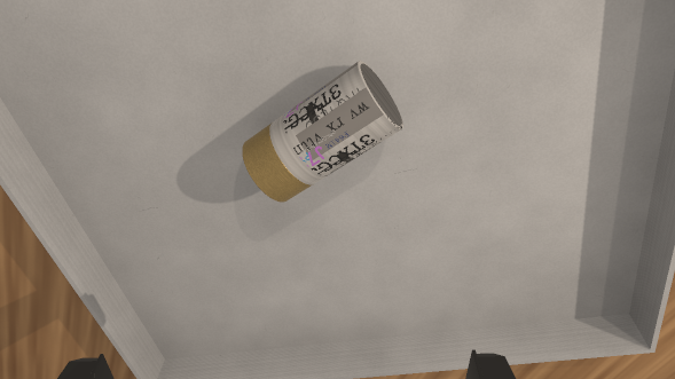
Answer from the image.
spatial distance point (x=204, y=30) to the tray located at (x=397, y=242):
113 mm.
Euclidean the battery located at (x=322, y=133)–point (x=489, y=99):
62 mm.
the tray located at (x=397, y=242) camera range:
209 mm.
camera depth of the battery located at (x=322, y=133):
153 mm.
